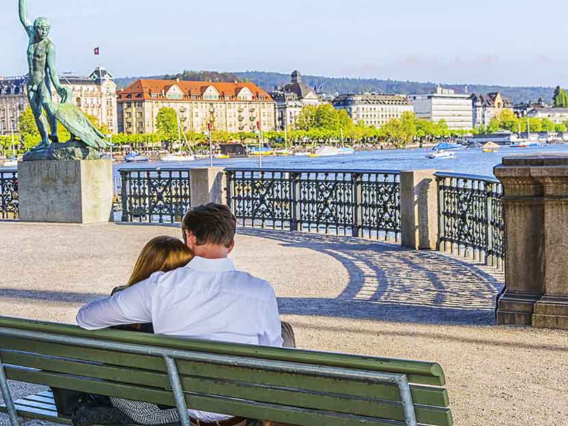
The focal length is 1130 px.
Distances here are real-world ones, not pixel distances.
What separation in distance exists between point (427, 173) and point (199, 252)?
37.6 ft

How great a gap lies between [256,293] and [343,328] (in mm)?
4780

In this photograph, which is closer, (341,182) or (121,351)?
(121,351)

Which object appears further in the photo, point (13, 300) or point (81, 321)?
point (13, 300)

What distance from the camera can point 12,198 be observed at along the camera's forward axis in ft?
75.9

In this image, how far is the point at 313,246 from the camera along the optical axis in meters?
16.1

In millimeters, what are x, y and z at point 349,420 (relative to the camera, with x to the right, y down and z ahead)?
(217, 690, 3721)

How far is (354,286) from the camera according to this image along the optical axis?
11639mm

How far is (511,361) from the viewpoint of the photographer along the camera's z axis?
7445 millimetres

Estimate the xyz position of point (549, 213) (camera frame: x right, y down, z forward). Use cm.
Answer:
(196, 0, 829)

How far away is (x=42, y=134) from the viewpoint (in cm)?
2092

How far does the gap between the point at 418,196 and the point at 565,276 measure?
7.00 m

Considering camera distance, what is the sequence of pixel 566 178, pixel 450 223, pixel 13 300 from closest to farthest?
pixel 566 178
pixel 13 300
pixel 450 223

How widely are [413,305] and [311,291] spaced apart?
1451 mm

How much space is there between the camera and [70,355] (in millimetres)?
4428

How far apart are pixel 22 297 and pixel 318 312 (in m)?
3.13

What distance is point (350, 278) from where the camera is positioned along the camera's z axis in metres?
12.3

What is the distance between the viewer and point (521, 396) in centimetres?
647

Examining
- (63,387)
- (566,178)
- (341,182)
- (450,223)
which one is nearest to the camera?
(63,387)

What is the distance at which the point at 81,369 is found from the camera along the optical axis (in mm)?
4410

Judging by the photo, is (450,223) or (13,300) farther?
(450,223)

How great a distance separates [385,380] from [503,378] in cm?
367

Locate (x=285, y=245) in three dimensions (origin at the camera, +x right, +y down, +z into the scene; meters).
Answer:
(0.02, 0.48, 16.25)
